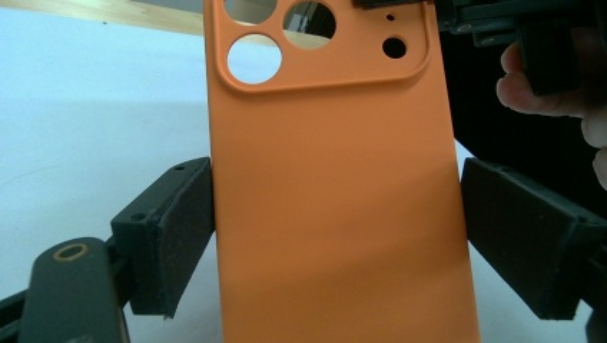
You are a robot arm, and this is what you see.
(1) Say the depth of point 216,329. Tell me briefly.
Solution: Point 216,329 appears at a camera distance of 14.5cm.
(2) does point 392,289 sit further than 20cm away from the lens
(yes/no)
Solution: No
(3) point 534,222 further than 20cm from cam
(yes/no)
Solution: No
